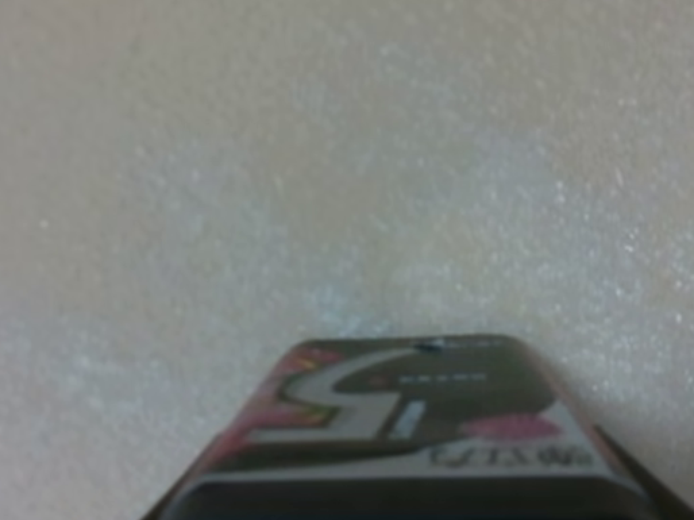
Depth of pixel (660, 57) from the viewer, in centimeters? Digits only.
13.3

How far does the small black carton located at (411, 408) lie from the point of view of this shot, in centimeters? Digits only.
10.2

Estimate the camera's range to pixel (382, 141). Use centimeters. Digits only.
13.3

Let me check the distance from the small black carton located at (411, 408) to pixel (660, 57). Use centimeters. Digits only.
7.3

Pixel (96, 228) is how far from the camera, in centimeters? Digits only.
13.3

